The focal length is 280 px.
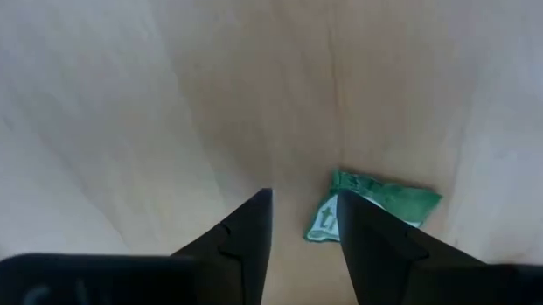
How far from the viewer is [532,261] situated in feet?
0.509

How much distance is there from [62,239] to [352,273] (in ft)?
0.374

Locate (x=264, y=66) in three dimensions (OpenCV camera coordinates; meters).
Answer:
(-0.002, -0.026, 0.086)

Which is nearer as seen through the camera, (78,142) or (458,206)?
(78,142)

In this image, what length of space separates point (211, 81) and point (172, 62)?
12 millimetres

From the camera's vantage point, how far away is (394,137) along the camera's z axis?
10.4 cm

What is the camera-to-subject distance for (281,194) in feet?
0.370

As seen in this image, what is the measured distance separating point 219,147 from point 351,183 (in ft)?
0.173

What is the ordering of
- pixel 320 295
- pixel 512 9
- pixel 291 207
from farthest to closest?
pixel 320 295, pixel 291 207, pixel 512 9

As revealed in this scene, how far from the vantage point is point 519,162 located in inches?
4.58

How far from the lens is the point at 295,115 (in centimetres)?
9.5

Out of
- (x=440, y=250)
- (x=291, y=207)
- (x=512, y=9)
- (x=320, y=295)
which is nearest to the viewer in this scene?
(x=440, y=250)

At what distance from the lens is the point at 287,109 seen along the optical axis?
3.70 inches

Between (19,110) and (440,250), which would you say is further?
(19,110)

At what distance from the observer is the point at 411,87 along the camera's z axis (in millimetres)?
94

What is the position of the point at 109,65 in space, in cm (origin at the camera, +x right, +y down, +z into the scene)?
(-4.7, -2.5, 8.1)

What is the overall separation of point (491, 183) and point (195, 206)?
0.413 ft

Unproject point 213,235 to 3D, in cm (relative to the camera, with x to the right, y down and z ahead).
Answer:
(-1.4, 2.0, 6.9)

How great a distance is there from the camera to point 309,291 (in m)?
0.149

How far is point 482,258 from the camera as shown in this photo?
0.490 ft

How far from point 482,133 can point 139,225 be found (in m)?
0.139

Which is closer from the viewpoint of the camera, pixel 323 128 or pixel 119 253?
pixel 323 128

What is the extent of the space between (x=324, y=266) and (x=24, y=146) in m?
0.131
